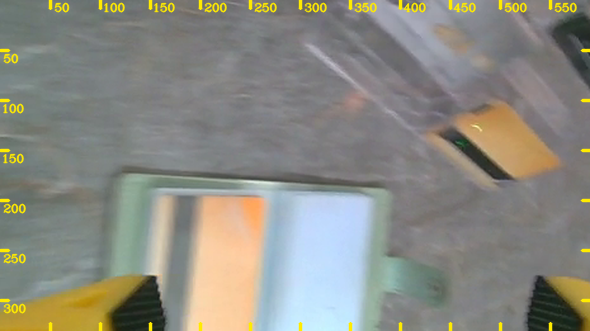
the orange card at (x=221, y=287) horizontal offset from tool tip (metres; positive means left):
0.057
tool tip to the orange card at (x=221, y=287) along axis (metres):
0.102
